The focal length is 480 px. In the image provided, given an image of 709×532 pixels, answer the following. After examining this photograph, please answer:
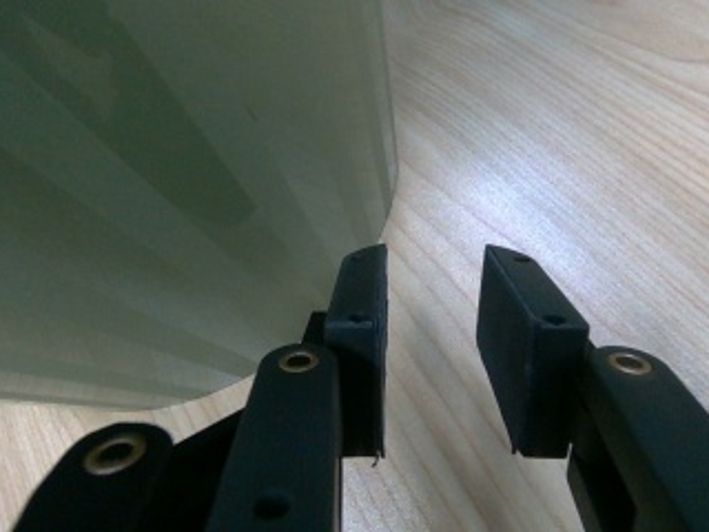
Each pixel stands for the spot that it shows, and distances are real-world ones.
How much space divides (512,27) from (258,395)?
0.173 meters

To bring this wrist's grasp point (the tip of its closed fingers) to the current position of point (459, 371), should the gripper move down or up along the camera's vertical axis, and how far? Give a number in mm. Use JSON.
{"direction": "down", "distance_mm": 22}

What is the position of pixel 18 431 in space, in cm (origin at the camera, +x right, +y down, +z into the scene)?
(-10.3, 5.1, 15.4)

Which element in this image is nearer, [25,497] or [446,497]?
[446,497]

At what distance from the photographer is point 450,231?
0.148 meters

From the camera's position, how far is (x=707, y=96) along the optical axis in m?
0.146

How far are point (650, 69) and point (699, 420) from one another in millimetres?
143

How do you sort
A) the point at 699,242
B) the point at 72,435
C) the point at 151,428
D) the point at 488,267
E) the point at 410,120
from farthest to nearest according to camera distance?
the point at 410,120 → the point at 72,435 → the point at 699,242 → the point at 488,267 → the point at 151,428

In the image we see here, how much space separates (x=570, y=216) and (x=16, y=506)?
18.2 cm

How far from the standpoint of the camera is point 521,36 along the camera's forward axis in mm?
176

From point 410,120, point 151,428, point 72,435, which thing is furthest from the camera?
point 410,120

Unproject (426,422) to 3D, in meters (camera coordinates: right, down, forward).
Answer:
(0.019, 0.041, 0.126)

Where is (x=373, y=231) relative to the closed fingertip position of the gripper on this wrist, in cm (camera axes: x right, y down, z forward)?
(-1.0, -1.7, 3.7)

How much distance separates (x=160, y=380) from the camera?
0.127 m

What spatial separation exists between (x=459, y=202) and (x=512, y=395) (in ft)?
0.265

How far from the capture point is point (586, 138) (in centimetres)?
15.1

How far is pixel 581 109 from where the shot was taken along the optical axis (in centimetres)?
15.6

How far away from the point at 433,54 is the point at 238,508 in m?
0.176

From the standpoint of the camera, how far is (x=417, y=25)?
19.1 centimetres

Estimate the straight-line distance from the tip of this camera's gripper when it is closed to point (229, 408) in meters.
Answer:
0.065

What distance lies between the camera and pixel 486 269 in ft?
0.330

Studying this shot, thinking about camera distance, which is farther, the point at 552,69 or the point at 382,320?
the point at 552,69

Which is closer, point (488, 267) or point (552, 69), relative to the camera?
point (488, 267)

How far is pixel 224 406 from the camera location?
138 mm

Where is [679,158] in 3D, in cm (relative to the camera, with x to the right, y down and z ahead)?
(9.9, -3.3, 14.0)

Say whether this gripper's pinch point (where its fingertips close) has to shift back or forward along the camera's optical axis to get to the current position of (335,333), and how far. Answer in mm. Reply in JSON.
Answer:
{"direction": "back", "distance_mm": 37}

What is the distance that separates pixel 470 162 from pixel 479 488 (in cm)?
9.8
